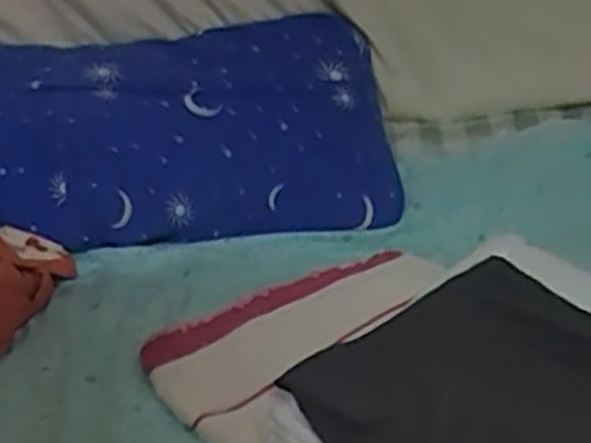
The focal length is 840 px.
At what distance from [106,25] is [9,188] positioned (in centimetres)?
40.4

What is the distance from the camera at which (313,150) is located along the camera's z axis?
1.128 meters

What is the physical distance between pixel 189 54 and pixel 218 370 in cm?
62.8

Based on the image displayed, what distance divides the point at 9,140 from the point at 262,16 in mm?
536

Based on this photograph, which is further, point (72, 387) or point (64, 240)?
point (64, 240)

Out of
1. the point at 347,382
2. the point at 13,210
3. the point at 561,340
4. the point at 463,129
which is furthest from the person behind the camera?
the point at 463,129

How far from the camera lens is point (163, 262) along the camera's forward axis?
3.378 feet

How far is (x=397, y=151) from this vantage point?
1243 mm

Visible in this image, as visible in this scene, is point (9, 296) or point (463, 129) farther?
point (463, 129)

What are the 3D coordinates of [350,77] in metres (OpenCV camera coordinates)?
(0.081, -0.213, 1.256)

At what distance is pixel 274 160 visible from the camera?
3.590 ft

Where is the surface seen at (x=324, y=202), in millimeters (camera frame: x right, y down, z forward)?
(37, -25, 1102)

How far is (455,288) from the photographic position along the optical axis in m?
0.864

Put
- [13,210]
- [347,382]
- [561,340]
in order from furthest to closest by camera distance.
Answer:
[13,210], [561,340], [347,382]

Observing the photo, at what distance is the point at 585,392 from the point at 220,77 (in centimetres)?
66.0

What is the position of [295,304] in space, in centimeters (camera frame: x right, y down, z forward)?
(0.0, 9.0, 91.2)

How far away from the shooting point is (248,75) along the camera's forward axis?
1.211 m

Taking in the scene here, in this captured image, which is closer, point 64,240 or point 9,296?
point 9,296

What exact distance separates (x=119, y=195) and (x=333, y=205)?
27.7cm

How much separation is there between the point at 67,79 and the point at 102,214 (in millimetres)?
213

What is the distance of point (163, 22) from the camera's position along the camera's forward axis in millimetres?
1331

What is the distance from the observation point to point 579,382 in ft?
2.476

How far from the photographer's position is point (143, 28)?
4.352 ft
